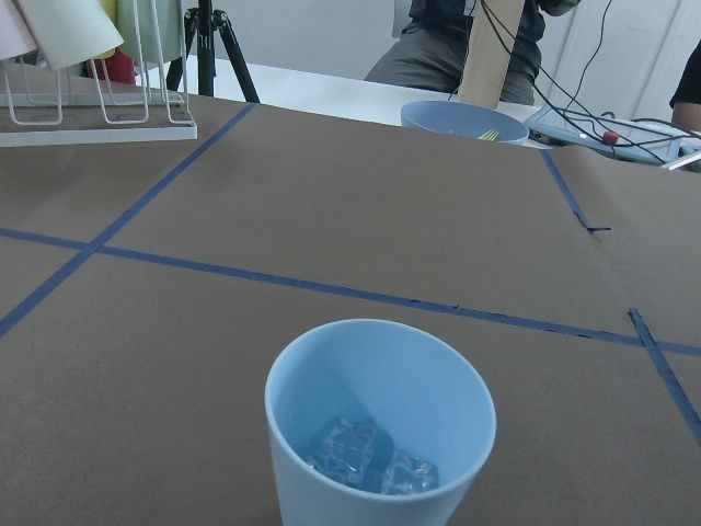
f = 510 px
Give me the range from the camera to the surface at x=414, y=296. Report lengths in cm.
Approximately 36.5cm.
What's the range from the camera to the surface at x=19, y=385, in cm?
Approximately 25.9cm.
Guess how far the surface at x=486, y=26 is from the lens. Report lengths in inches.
Approximately 45.3in.
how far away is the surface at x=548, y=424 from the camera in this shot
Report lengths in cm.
Approximately 27.7cm.
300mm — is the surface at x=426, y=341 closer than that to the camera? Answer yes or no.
Yes.
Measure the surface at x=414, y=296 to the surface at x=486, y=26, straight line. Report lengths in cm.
Approximately 100.1cm.
